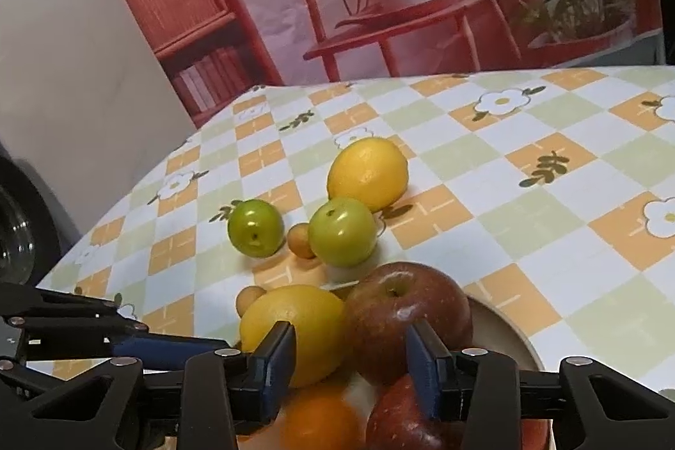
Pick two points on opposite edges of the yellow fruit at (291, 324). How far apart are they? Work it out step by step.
Physical span ≈ 5.6 cm
Endpoints: (257, 299), (342, 362)
Span in the image = √((342 - 257)² + (362 - 299)²) = 106 px
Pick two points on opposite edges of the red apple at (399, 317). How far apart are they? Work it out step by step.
Physical span ≈ 5.5 cm
Endpoints: (351, 341), (460, 288)
Span in the image = √((460 - 351)² + (341 - 288)²) = 121 px
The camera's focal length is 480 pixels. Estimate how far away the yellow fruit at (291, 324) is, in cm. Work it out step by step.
Distance = focal length × physical span / span in the image = 480 × 5.6 / 106 = 25.4 cm
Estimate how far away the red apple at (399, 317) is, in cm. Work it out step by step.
Distance = focal length × physical span / span in the image = 480 × 5.5 / 121 = 21.8 cm
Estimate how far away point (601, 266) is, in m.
0.250
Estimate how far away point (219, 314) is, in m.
0.344
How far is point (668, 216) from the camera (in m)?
0.254
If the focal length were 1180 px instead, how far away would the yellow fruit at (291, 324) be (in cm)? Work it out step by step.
Distance = focal length × physical span / span in the image = 1180 × 5.6 / 106 = 62.3 cm
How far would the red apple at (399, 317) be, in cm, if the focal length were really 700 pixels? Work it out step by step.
Distance = focal length × physical span / span in the image = 700 × 5.5 / 121 = 31.8 cm
